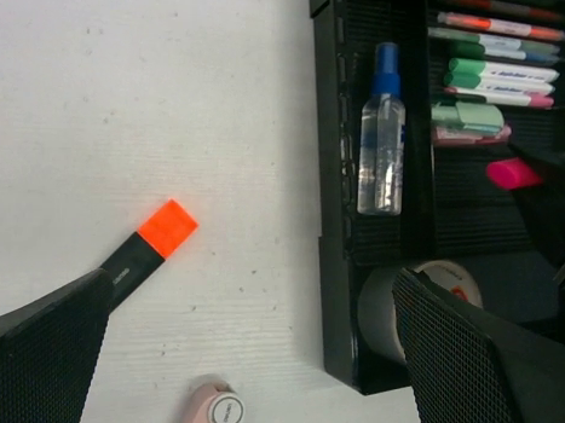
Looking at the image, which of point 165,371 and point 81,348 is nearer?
point 81,348

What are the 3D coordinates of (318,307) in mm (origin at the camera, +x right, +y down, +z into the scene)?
(28, 74, 360)

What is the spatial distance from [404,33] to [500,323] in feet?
1.064

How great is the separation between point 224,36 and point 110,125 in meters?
0.104

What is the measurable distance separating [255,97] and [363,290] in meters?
0.168

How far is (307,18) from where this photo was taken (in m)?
0.366

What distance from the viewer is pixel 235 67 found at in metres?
0.342

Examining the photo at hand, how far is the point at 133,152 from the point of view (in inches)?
12.30

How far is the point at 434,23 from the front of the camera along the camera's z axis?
406 mm

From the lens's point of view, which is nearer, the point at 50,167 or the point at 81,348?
the point at 81,348

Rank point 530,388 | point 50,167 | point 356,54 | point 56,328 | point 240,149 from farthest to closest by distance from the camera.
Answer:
point 356,54
point 240,149
point 50,167
point 56,328
point 530,388

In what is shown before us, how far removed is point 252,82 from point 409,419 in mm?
300

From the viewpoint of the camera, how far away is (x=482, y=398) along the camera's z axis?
0.086 metres

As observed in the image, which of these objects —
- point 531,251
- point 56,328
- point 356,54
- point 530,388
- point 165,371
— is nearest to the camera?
point 530,388

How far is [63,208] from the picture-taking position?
294 mm

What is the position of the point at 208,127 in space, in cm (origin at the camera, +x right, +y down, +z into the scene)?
(-5.2, -5.9, 33.3)

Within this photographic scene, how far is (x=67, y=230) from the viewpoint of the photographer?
295mm

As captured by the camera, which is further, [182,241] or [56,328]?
[182,241]

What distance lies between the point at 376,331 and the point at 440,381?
0.243 metres

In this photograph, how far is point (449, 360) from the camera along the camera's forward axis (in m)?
0.103

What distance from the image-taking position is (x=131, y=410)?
304mm

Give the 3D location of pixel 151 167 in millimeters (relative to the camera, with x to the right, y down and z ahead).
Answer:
(-88, -30, 317)

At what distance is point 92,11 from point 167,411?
270mm
